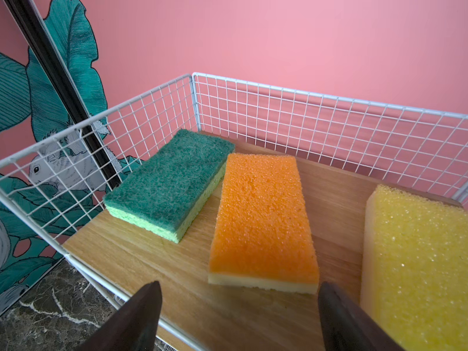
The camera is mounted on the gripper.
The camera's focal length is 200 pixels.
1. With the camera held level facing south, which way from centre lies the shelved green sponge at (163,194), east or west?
east
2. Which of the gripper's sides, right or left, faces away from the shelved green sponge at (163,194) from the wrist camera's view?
right
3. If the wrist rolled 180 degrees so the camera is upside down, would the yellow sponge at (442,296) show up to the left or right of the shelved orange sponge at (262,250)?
left
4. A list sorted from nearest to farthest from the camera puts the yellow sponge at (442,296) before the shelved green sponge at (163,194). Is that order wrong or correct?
correct
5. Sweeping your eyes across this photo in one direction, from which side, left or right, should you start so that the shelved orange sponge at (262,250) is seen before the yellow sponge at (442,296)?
left
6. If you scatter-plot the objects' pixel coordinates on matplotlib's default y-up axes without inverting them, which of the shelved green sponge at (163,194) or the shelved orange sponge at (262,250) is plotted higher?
the shelved orange sponge
